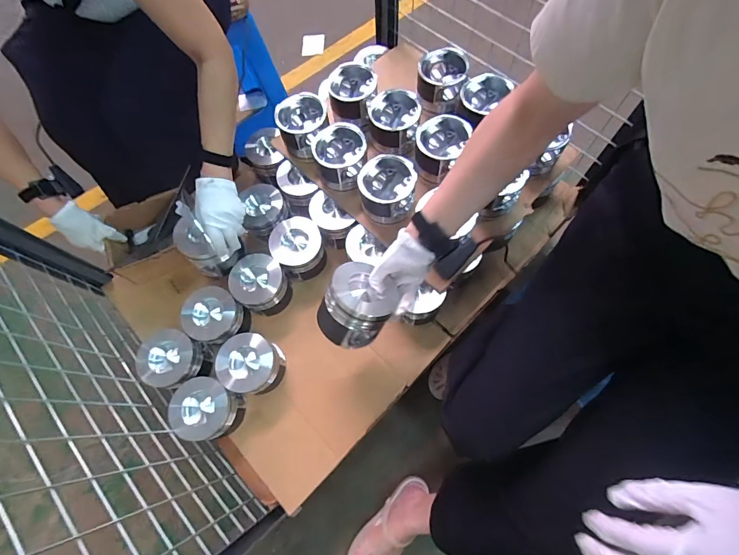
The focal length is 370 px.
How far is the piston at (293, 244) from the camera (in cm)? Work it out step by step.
Edge pixels: (299, 216), (299, 279)
Actual size ≈ 14.4 cm
Size in the image = 279 - 216 = 63 px
Depth = focal length · actual size / size in the image = 370 · 14.4 / 63 = 84.6 cm
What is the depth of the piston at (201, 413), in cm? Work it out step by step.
Edge pixels: (167, 408), (245, 408)
Actual size ≈ 15.5 cm
Size in the image = 245 - 167 = 78 px
Depth = focal length · actual size / size in the image = 370 · 15.5 / 78 = 73.5 cm
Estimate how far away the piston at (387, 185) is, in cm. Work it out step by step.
Edge pixels: (387, 154), (387, 224)
Actual size ≈ 14.6 cm
Size in the image = 224 - 154 = 70 px
Depth = focal length · actual size / size in the image = 370 · 14.6 / 70 = 77.2 cm
